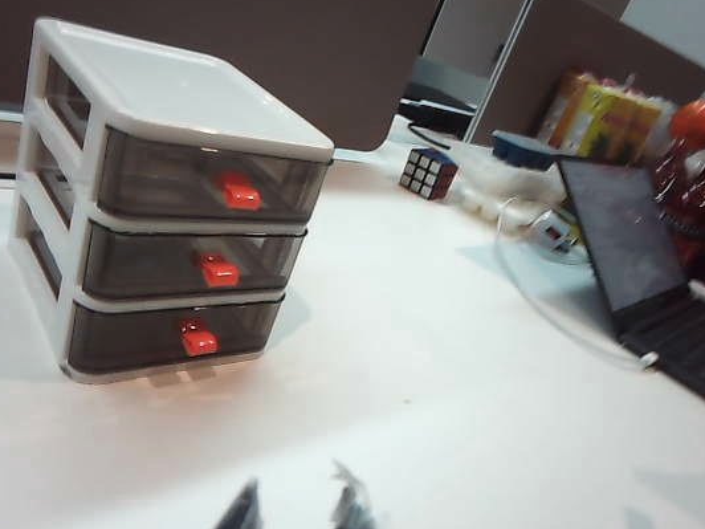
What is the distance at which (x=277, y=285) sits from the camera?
0.40 m

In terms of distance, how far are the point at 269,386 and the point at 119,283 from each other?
12.1cm

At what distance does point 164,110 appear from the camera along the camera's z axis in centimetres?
30.9

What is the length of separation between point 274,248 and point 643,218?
2.044 ft

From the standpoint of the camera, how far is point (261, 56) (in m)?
0.72

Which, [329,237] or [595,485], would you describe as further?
[329,237]

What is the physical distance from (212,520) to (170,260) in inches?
5.42

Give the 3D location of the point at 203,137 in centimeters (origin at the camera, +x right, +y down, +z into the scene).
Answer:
(-7.5, -6.4, 30.5)

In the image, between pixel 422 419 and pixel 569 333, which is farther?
pixel 569 333

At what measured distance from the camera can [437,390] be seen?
455mm

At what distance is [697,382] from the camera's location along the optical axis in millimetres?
603

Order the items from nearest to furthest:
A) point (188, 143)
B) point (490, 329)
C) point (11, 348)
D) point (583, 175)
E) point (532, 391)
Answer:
1. point (188, 143)
2. point (11, 348)
3. point (532, 391)
4. point (490, 329)
5. point (583, 175)

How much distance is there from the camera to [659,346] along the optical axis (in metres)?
0.65

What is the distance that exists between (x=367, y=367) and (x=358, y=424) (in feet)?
0.22

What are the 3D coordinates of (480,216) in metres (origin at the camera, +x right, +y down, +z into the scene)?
(0.192, -0.072, 0.900)

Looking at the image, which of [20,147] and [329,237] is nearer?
[20,147]

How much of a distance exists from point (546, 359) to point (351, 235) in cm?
24.5

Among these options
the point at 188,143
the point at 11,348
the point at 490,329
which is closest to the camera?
the point at 188,143

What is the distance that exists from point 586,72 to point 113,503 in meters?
1.22

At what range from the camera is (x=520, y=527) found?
358 millimetres

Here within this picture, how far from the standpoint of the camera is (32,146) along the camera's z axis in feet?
1.29

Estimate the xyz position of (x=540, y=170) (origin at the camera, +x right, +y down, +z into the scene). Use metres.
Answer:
(0.265, -0.133, 0.848)

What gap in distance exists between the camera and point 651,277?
762 mm
